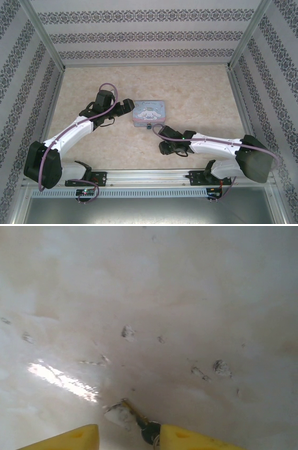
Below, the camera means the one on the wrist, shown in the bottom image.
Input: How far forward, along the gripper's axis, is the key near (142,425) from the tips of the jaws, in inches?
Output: 0.5
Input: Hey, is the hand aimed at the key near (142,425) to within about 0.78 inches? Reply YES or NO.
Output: YES
